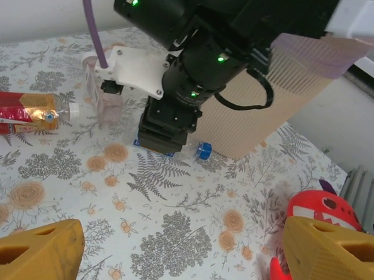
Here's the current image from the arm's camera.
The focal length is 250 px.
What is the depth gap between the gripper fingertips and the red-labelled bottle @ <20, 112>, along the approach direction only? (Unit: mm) approximately 266 millimeters
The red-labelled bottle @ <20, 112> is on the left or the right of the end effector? left
